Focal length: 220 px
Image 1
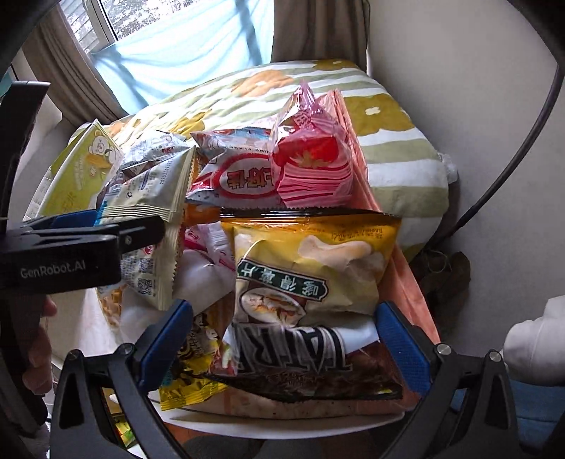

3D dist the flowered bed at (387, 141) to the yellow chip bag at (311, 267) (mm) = 533
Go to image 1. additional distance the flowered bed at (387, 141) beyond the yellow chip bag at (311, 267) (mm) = 378
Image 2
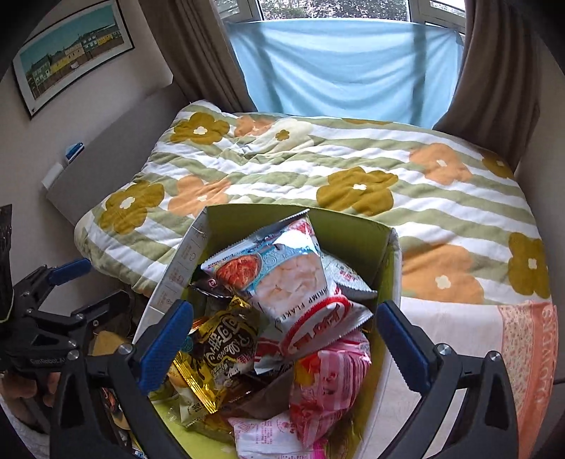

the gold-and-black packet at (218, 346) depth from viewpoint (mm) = 180
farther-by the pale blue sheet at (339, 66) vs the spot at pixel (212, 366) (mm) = 722
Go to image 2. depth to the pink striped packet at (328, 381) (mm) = 133
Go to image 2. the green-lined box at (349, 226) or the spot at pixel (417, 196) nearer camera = green-lined box at (349, 226)
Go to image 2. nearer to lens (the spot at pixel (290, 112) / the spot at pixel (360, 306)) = spot at pixel (360, 306)
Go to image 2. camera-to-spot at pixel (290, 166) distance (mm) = 802
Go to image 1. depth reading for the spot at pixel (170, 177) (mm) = 131
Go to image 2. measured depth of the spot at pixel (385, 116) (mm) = 1054
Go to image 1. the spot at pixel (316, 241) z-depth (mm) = 102
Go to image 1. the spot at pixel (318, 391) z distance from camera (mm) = 93
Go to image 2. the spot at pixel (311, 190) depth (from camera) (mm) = 704
